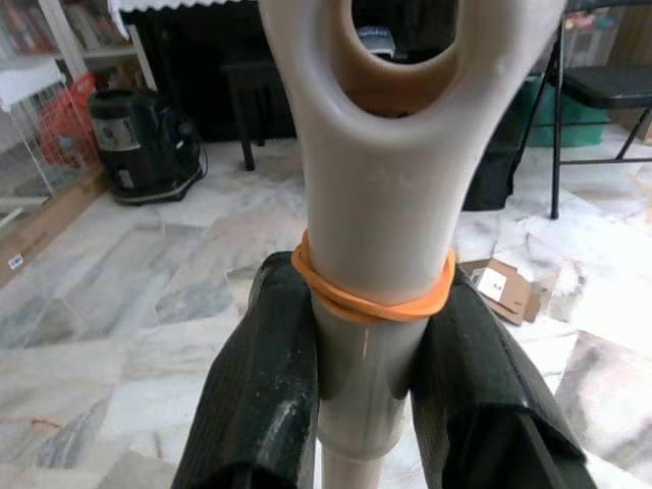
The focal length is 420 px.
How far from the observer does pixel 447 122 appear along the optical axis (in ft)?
0.230

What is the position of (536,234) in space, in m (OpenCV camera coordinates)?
(0.657, -0.024, 1.322)

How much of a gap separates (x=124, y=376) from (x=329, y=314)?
1.095m

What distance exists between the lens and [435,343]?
0.072 m

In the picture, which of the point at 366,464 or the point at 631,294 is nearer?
the point at 366,464

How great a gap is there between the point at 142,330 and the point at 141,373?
0.467ft

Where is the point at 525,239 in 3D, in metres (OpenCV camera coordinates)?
(0.614, -0.008, 1.306)

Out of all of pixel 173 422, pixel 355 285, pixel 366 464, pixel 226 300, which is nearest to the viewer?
pixel 355 285

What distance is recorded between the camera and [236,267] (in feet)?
4.223

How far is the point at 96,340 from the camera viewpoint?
42.89 inches

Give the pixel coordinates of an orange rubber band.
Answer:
[386, 310]

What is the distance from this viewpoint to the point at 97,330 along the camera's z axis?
111.9 cm

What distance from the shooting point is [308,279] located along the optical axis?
2.54 inches

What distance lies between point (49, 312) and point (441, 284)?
55.15 inches

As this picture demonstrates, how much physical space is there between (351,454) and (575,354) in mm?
1042

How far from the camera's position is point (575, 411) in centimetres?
84.5

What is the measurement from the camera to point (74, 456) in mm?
854

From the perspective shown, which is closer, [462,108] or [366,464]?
[462,108]
